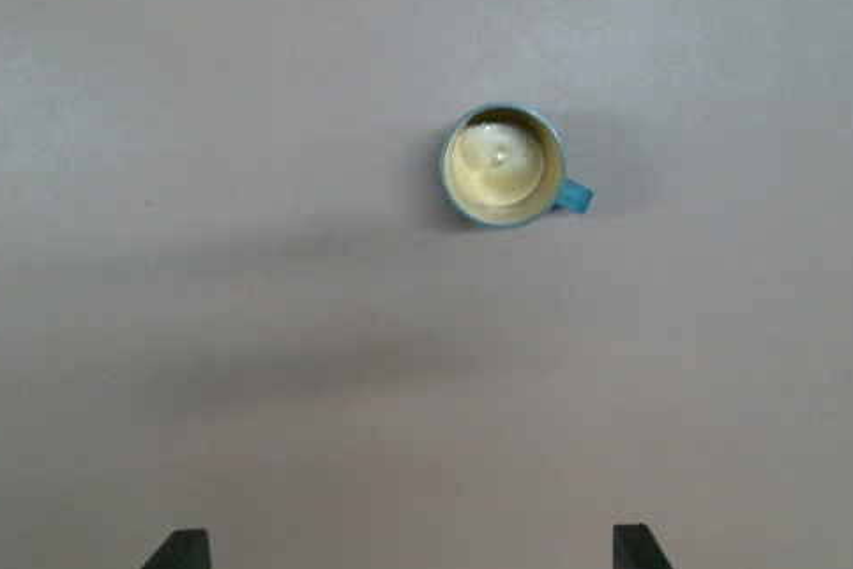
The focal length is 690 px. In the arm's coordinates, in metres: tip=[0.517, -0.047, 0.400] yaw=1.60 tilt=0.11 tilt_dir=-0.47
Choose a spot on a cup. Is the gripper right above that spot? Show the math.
Cup: pixel (504, 179)
Where the gripper would land: (467, 257)
Gap right in the image ≈ 0.030 m
Gap up in the image ≈ 0.062 m
Image right, in the arm's axes = (cos(yaw), sin(yaw)) = (cos(1.60), sin(1.60)) = (-0.029, 1.000)
Image up, in the arm's axes = (-sin(yaw), cos(yaw)) = (-1.000, -0.029)
Move = gap right × image right + gap up × image up = 0.030 × (-0.029, 1.000) + 0.062 × (-1.000, -0.029) = (-0.063, 0.028) m
Target = tip + move = (0.517, -0.047) + (-0.063, 0.028) = (0.454, -0.019) m
Distance to move = √((-0.063)² + 0.028²) = 0.069 m
Lined up (within 0.02 m)? 0.069 ≥ 0.02, so no
